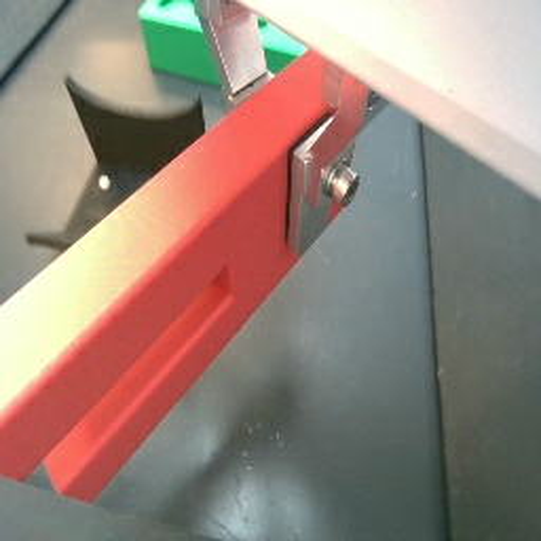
1. Relative to the camera, is the surface at (x=110, y=451) farther off than the surface at (x=60, y=51)?
no
2. Now find how far the surface at (x=60, y=51) is from the surface at (x=157, y=514). Use inches. Leave out the unit.
17.5
3. If you measured from the camera, would the surface at (x=66, y=193) or the surface at (x=138, y=100) be closer?
surface at (x=66, y=193)
4. If I'm looking through this camera, how far away is the surface at (x=43, y=419) in inches? Leave out the unit.
3.3
5. whats closer to the camera the surface at (x=157, y=514) or the surface at (x=320, y=81)
surface at (x=320, y=81)
6. Let me check the distance from the surface at (x=110, y=451) to the surface at (x=138, y=100). Use inches. Leave out the unit.
13.8
7. What distance is there between the surface at (x=43, y=419) and the surface at (x=66, y=193) in inches? Leave out the unit.
11.5
